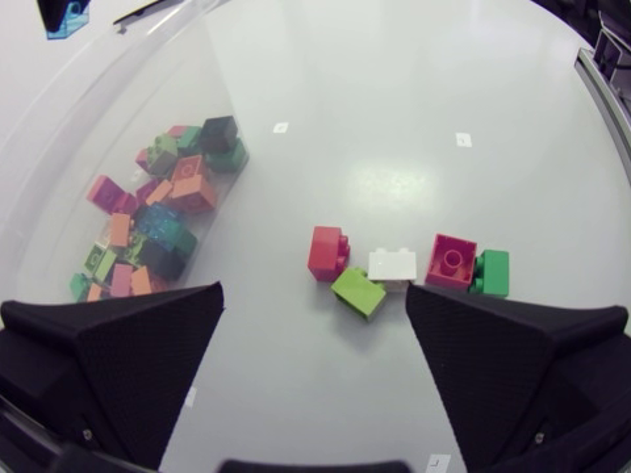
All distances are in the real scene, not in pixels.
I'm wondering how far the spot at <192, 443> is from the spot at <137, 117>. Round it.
25 cm.
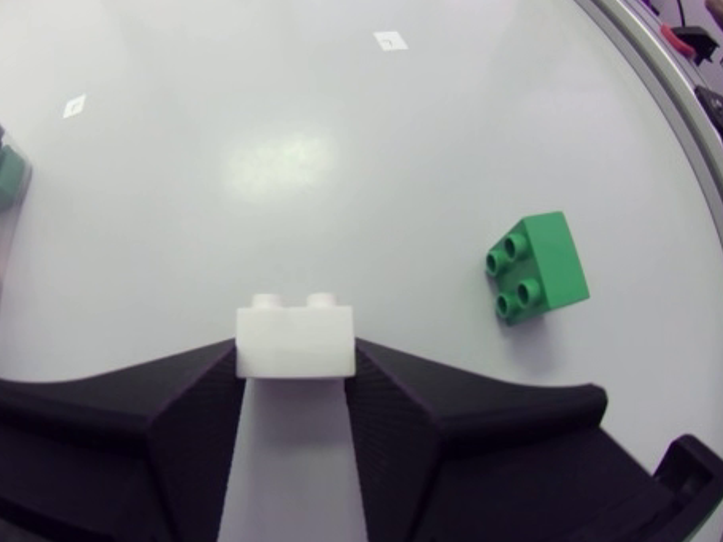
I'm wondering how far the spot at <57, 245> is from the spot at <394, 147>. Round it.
16 cm.
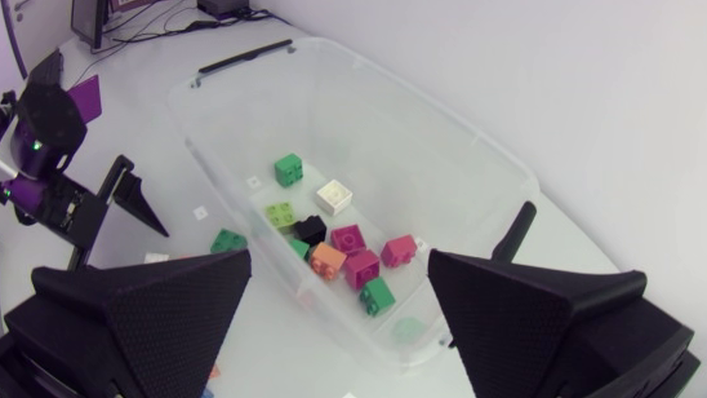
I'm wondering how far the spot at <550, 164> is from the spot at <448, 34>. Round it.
30 cm.
